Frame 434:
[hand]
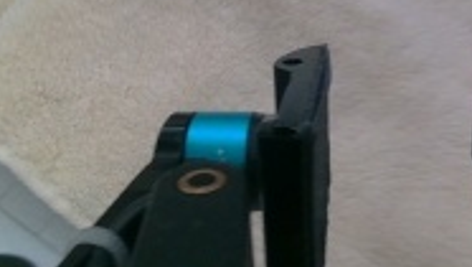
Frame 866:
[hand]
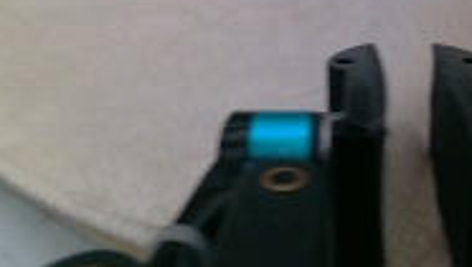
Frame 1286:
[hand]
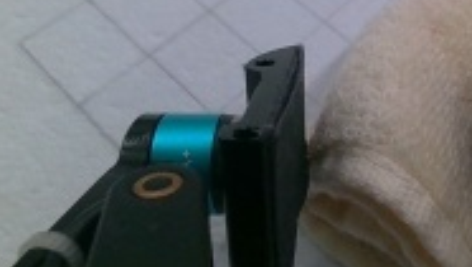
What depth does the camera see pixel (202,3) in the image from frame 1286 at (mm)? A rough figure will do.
147 millimeters
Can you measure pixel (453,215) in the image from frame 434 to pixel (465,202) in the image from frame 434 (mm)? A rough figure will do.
7 millimeters
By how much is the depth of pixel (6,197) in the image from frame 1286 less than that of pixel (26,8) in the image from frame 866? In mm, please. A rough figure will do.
188 millimeters
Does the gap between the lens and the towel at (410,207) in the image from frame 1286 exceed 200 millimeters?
no
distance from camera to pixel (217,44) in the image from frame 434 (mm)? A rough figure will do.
236 millimeters
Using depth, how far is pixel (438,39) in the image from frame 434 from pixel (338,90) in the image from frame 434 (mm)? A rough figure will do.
50 millimeters
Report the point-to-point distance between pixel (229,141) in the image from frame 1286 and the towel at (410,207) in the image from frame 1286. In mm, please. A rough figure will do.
35 millimeters
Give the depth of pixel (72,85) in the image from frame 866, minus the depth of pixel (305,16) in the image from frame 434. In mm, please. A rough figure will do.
38 millimeters
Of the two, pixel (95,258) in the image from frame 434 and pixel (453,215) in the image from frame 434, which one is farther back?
pixel (453,215) in the image from frame 434
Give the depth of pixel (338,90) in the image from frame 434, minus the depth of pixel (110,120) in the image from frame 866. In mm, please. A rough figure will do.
-44 millimeters
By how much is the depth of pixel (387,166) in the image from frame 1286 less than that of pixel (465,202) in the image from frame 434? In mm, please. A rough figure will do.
94 millimeters
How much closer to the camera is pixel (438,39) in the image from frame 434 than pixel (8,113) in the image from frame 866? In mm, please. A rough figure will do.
55 millimeters
